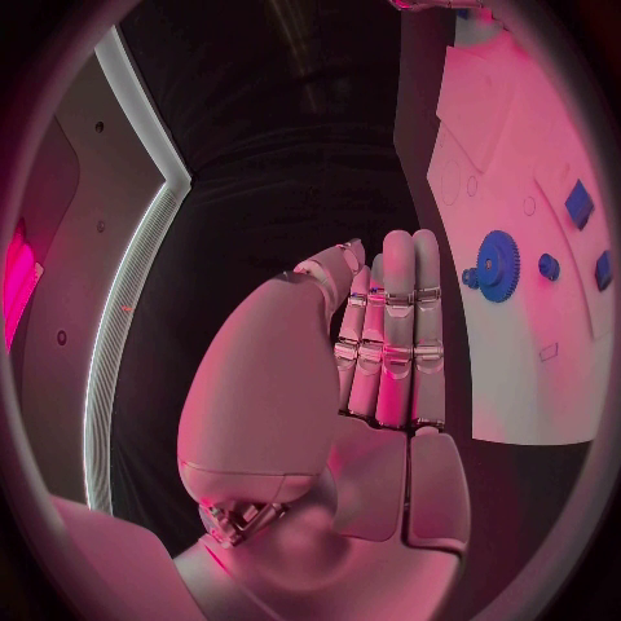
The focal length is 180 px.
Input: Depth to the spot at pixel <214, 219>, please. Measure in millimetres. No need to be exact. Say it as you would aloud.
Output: One thousand five millimetres
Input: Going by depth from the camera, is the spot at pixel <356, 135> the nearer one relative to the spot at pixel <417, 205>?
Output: Nope
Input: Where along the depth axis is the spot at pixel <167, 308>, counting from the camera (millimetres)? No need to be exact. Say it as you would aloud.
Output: Seven hundred ninety-three millimetres
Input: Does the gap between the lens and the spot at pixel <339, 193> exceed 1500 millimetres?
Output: Nope
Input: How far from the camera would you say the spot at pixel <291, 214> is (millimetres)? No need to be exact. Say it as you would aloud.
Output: Eight hundred forty-three millimetres
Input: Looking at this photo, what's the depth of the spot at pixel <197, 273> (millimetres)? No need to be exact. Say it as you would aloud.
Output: Eight hundred forty-one millimetres
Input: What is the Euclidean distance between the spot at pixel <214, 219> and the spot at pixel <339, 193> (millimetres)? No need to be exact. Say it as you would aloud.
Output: Eight hundred nineteen millimetres
